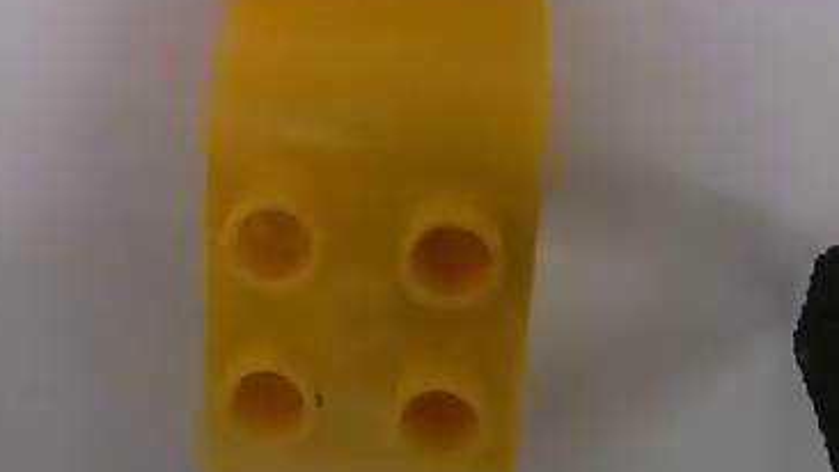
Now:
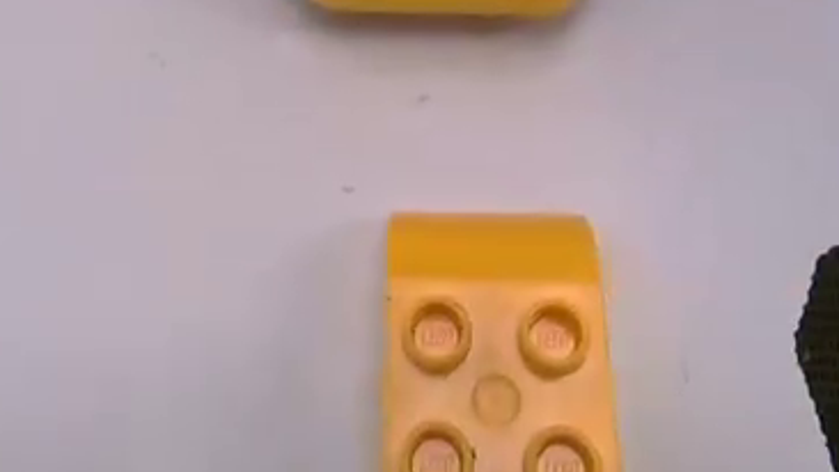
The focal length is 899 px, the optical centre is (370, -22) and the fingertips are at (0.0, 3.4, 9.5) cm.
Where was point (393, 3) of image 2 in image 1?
out of view
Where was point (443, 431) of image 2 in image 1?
[282, 376]
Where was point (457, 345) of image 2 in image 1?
[307, 250]
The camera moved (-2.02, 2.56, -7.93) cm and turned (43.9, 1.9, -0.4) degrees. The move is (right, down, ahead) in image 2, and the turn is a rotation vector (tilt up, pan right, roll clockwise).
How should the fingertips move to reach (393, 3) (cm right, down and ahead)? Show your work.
Match in image 1: out of view, so can't triangulate
Depth by eye ≈ 16.6 cm
Right of the camera = (x - centre x) * depth / focal length = (393 - 370) * 16.6 / 899 = 0.4 cm
Down from the camera = (y - centre y) * depth / focal length = (3 - (-22)) * 16.6 / 899 = 0.5 cm
Offset = (right, down, depth) - fingertips = (0.4, 0.5, 16.6) - (0.0, 3.4, 9.5) = (0.4, -2.9, 7.1) cm
If I closed now, would that point be between the fingertips? no
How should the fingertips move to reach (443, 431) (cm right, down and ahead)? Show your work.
Match in image 1: (282, 376)
Lens distortion: small
With the camera's turn undone = (282, 376) rotated by (-43.9, -1.9, 0.4) degrees = (90, 2191)
Parallax in y = 2191 - 431 = 1760 px
Pixels from centre = 2191 - (-22) = 2213 px
Depth = (focal length * move down - pixels from centre * move ahead) / parallax = (899 * 2.56 - 2213 * (-7.93)) / 1760 = (2301.44 - (-17549.09)) / 1760 = 19850.53 / 1760 = 11.3 cm
Right of the camera = (x - centre x) * depth / focal length = (443 - 370) * 11.3 / 899 = 0.9 cm
Down from the camera = (y - centre y) * depth / focal length = (431 - (-22)) * 11.3 / 899 = 5.7 cm
Offset = (right, down, depth) - fingertips = (0.9, 5.7, 11.3) - (0.0, 3.4, 9.5) = (0.9, 2.3, 1.8) cm
If I closed now, would that point be between the fingertips? no
